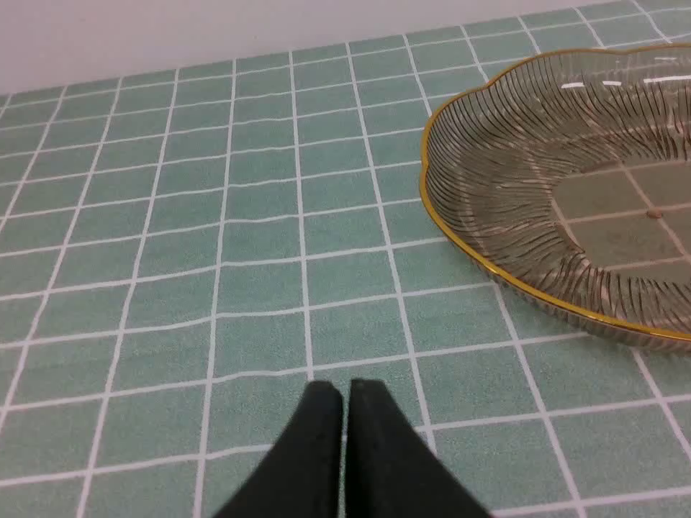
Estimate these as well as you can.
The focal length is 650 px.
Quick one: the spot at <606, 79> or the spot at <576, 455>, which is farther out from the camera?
the spot at <606, 79>
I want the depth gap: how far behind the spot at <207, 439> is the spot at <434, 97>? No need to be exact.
roughly 198 millimeters
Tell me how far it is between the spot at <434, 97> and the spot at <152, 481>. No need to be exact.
roughly 330 millimeters
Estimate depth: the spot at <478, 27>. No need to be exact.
roughly 554 millimeters
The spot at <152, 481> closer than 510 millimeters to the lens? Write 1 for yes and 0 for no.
1
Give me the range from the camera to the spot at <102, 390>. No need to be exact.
roughly 304 millimeters
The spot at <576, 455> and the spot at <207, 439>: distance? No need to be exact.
roughly 150 millimeters
